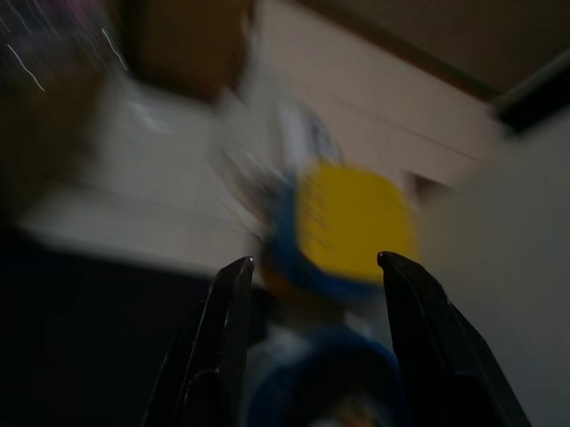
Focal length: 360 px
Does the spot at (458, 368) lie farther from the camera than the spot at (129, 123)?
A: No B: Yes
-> A
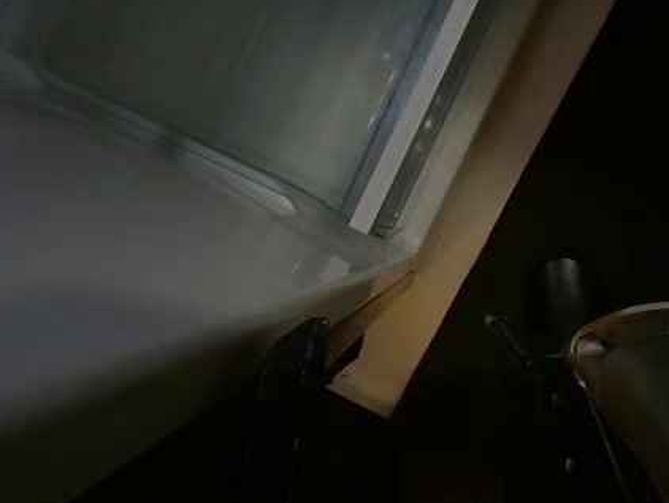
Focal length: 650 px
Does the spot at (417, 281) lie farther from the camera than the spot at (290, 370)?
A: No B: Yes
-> B
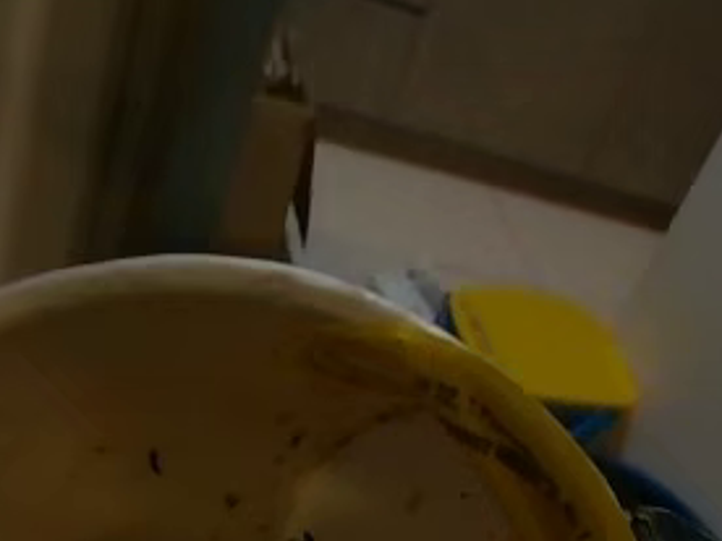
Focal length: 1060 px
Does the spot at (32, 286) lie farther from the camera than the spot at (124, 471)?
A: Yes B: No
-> B
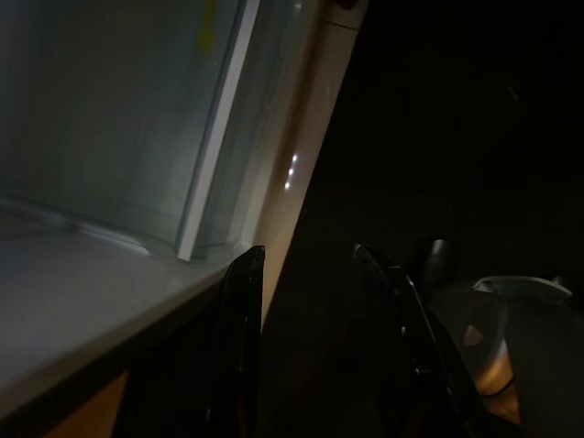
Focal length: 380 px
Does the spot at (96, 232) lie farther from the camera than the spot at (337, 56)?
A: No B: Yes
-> A
